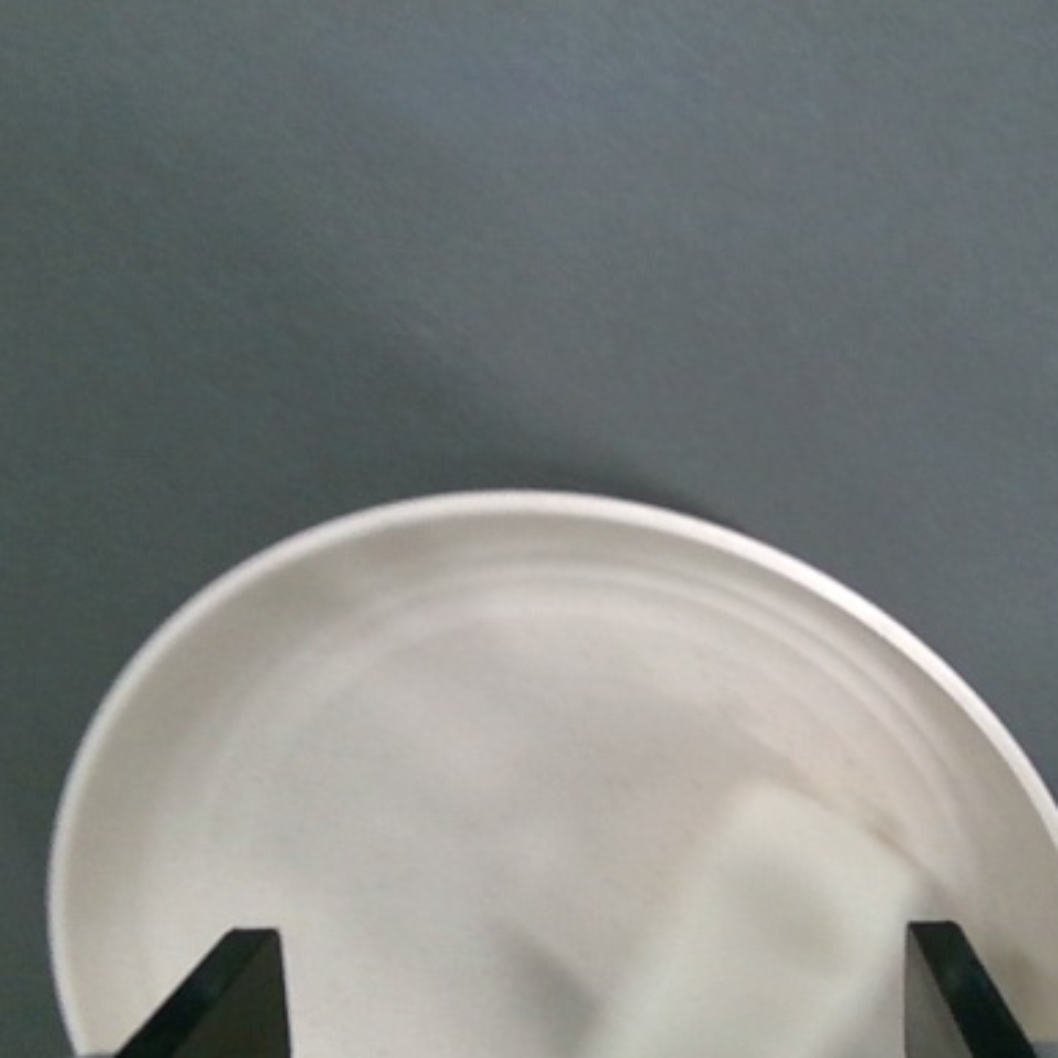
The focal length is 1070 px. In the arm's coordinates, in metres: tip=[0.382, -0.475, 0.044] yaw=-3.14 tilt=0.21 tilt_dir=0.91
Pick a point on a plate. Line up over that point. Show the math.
Plate: at (330, 722)
Spot straight below the gripper: (645, 846)
Offset right in the picture ≈ -0.061 m
Offset up in the picture ≈ 0.026 m
Picture right, in the arm's axes = (cos(yaw), sin(yaw)) = (cos(-3.14), sin(-3.14)) = (-1.000, -0.002)
Picture up, in the arm's axes = (-sin(yaw), cos(yaw)) = (0.002, -1.000)
Move = offset right × picture right + offset up × picture up = -0.061 × (-1.000, -0.002) + 0.026 × (0.002, -1.000) = (0.061, -0.026) m
Goal = tip + move = (0.382, -0.475) + (0.061, -0.026) = (0.443, -0.501) m
Distance to move = √(0.061² + (-0.026)²) = 0.066 m
Lined up already (within 0.02 m)? 0.066 ≥ 0.02, so no
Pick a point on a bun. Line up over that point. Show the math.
Bun: at (741, 988)
Spot straight below the gripper: (645, 846)
Offset right in the picture ≈ 0.019 m
Offset up in the picture ≈ -0.031 m
Picture right, in the arm's axes = (cos(yaw), sin(yaw)) = (cos(-3.14), sin(-3.14)) = (-1.000, -0.002)
Picture up, in the arm's axes = (-sin(yaw), cos(yaw)) = (0.002, -1.000)
Move = offset right × picture right + offset up × picture up = 0.019 × (-1.000, -0.002) + (-0.031) × (0.002, -1.000) = (-0.019, 0.031) m
Goal = tip + move = (0.382, -0.475) + (-0.019, 0.031) = (0.363, -0.444) m
Distance to move = √((-0.019)² + 0.031²) = 0.036 m
Lined up already (within 0.02 m)? 0.036 ≥ 0.02, so no
